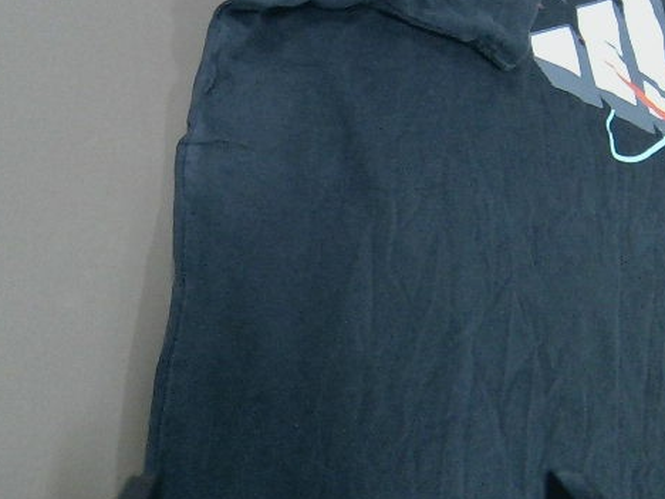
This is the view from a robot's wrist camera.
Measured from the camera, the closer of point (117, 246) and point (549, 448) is point (117, 246).
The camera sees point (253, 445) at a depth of 25.3 cm.
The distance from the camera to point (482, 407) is 30.4 cm.
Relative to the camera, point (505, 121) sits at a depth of 36.1 cm.
